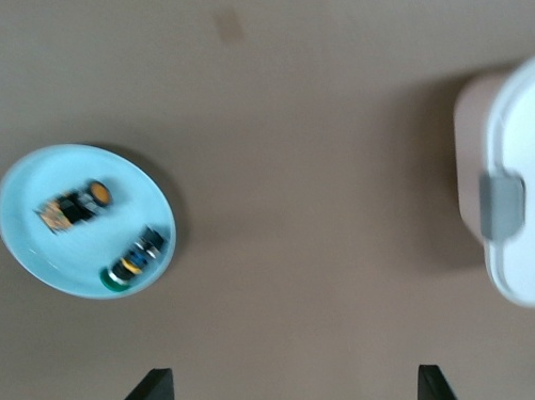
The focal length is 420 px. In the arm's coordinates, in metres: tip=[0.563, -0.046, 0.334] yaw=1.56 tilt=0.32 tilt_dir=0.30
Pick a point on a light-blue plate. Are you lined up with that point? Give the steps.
Light-blue plate: at (68, 258)
Going straight down, the gripper lands at: (284, 160)
Gap right in the image ≈ -0.264 m
Gap up in the image ≈ -0.108 m
Image right, in the arm's axes = (cos(yaw), sin(yaw)) = (cos(1.56), sin(1.56)) = (0.011, 1.000)
Image up, in the arm's axes = (-sin(yaw), cos(yaw)) = (-1.000, 0.011)
Move = gap right × image right + gap up × image up = -0.264 × (0.011, 1.000) + (-0.108) × (-1.000, 0.011) = (0.105, -0.265) m
New position = tip + move = (0.563, -0.046) + (0.105, -0.265) = (0.668, -0.311) m
Distance to move = √(0.105² + (-0.265)²) = 0.285 m
Lined up (within 0.02 m)? 0.285 ≥ 0.02, so no
